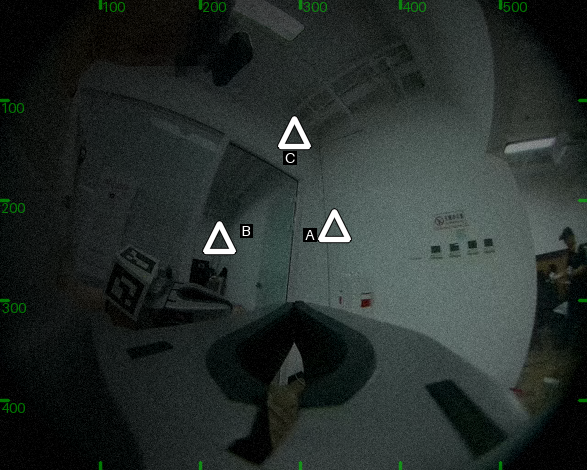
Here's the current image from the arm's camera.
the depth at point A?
144 cm.
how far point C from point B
396 cm.
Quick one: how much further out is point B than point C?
265 cm.
